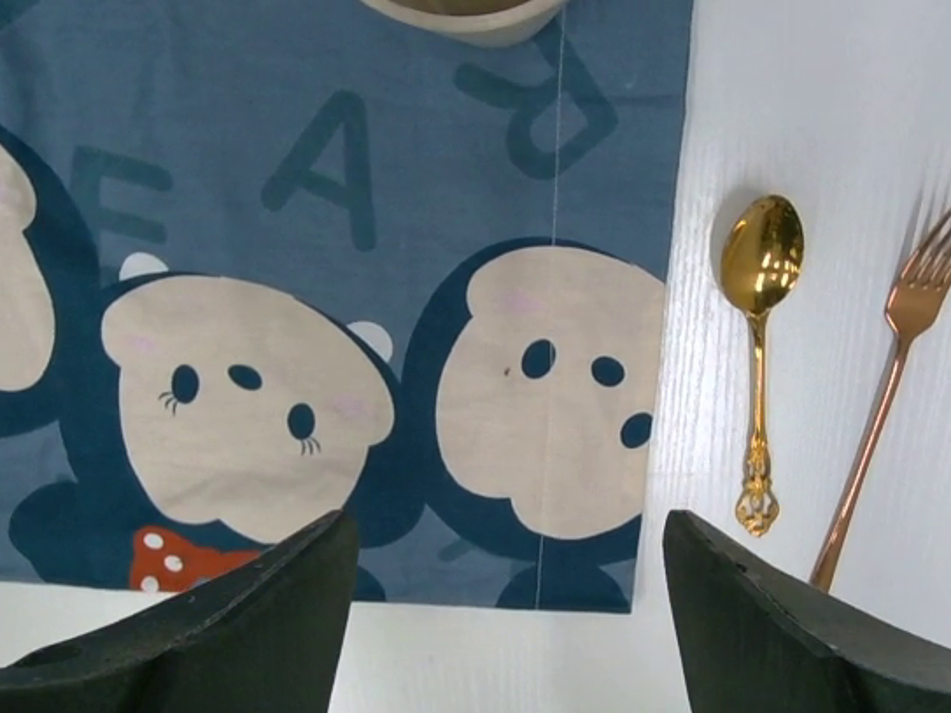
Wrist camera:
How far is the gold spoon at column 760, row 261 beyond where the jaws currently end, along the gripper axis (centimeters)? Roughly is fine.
15 centimeters forward.
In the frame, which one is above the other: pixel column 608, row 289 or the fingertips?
Pixel column 608, row 289 appears above the fingertips in the frame.
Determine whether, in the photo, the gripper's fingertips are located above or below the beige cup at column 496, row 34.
In the photo, the gripper's fingertips are below the beige cup at column 496, row 34.
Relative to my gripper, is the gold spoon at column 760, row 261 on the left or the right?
Right!
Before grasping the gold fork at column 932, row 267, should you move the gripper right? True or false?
True.
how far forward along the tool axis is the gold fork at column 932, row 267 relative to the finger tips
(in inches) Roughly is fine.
Roughly 6 inches ahead of the tips.
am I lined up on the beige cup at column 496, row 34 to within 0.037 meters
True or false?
True.
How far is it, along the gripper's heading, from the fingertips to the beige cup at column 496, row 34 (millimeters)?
Around 200 millimeters to go.
